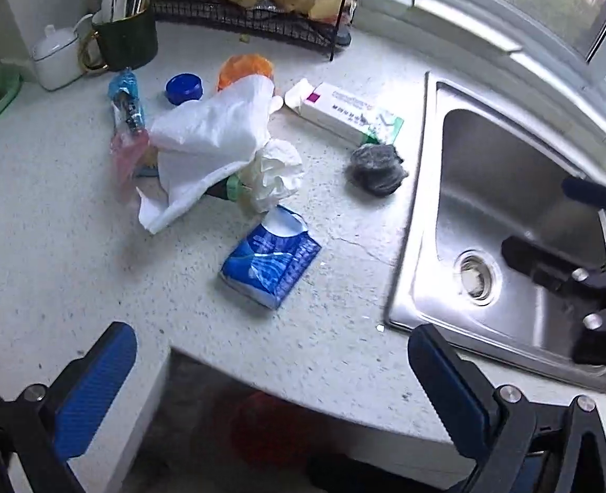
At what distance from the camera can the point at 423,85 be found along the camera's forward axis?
16.62 inches

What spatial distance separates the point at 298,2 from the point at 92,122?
0.309 metres

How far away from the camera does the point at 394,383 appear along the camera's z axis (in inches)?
9.54

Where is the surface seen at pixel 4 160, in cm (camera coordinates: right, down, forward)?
(-37.6, -10.5, 26.5)

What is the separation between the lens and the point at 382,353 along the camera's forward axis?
25.2 centimetres

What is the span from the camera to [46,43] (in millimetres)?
262

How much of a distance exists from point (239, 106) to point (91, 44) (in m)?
0.276

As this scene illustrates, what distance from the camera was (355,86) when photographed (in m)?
0.387

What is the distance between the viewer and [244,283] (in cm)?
23.8

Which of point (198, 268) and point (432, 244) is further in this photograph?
point (432, 244)

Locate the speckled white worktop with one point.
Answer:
[29,245]

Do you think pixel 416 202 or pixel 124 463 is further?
pixel 416 202

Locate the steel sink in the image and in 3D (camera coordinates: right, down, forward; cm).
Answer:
[511,172], at (38.7, -12.8, 48.7)

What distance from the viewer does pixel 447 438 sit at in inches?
8.88

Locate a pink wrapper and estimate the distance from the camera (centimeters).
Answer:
[126,159], 24.5 centimeters

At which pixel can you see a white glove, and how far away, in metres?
[213, 140], 0.237 metres

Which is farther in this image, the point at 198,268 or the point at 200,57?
the point at 200,57

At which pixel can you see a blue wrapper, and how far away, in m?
[126, 98], 0.293 m

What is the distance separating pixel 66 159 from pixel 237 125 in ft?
0.713

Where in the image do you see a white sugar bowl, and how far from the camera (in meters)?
(55, 54), 0.273 meters

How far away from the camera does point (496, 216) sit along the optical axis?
1.883 ft

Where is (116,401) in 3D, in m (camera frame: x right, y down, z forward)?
(-0.143, 0.126, 0.201)

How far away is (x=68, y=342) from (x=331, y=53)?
1.537 ft
